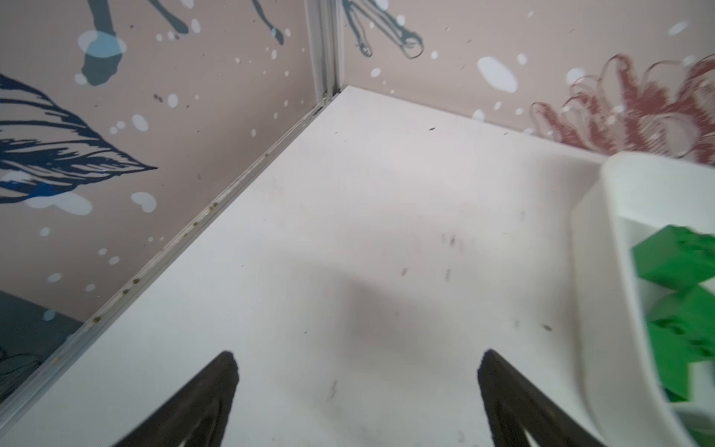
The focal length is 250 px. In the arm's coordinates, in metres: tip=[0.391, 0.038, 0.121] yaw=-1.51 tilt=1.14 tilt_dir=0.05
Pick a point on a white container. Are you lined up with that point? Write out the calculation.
White container: pixel (649, 191)
Going straight down, the gripper lands at: (350, 396)
Error right in the image ≈ 0.284 m
Error up in the image ≈ 0.146 m
Image right, in the arm's axes = (cos(yaw), sin(yaw)) = (cos(-1.51), sin(-1.51)) = (0.061, -0.998)
Image up, in the arm's axes = (-sin(yaw), cos(yaw)) = (0.998, 0.061)
Move = error right * image right + error up * image up = 0.284 * (0.061, -0.998) + 0.146 * (0.998, 0.061) = (0.163, -0.275) m
Target = tip + move = (0.391, 0.038) + (0.163, -0.275) = (0.554, -0.237) m
Distance to move = sqrt(0.163^2 + (-0.275)^2) = 0.320 m
Lined up (within 0.02 m)? 0.320 >= 0.02, so no
